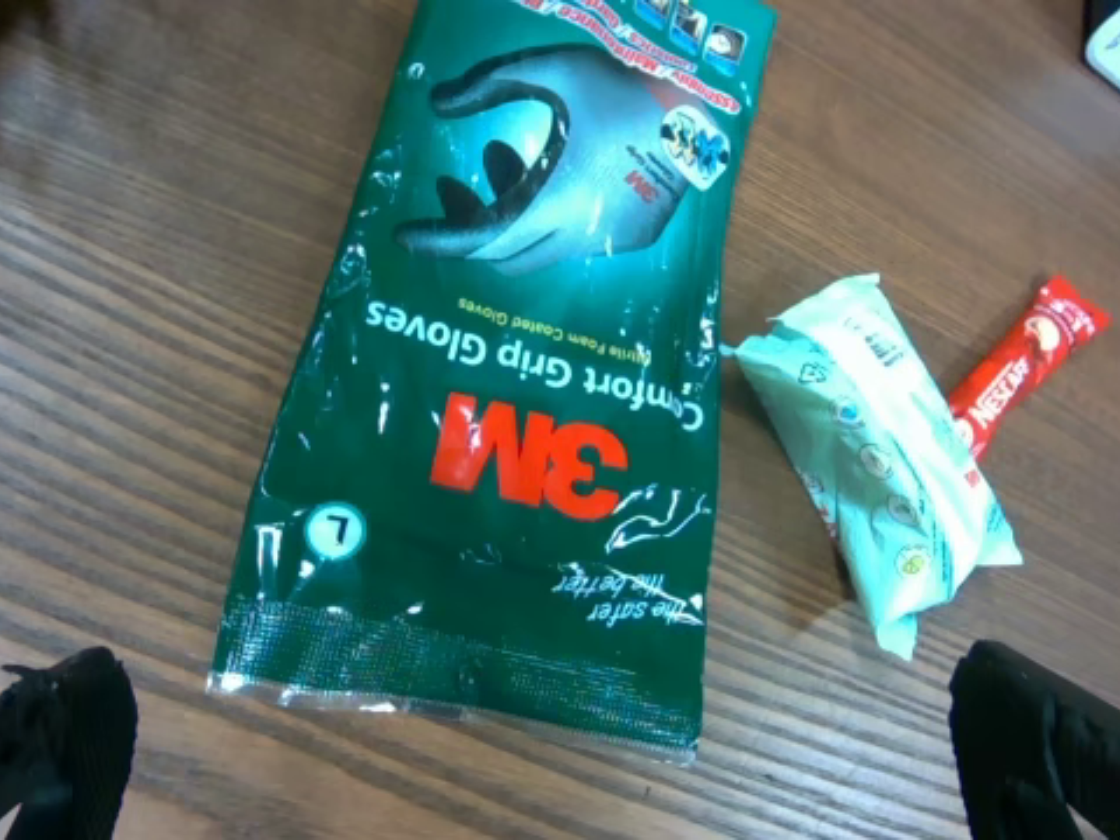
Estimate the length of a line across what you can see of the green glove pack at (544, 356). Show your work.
Real span ≈ 13.1 cm
Opposite edges: (313, 323), (717, 381)
Apparent span = √((717 − 313)² + (381 − 323)²) = 408 px
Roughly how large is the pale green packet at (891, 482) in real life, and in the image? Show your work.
Real span ≈ 11.2 cm
Opposite edges: (799, 304), (951, 598)
Apparent span = √((951 − 799)² + (598 − 304)²) = 331 px
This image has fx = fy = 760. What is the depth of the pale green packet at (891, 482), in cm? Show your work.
Depth = focal length × real span / apparent span = 760 × 11.2 / 331 = 25.7 cm
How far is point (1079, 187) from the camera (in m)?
0.40
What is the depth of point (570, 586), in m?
0.22
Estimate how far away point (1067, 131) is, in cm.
41.4
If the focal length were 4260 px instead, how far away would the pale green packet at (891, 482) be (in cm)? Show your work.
Depth = focal length × real span / apparent span = 4260 × 11.2 / 331 = 144.1 cm
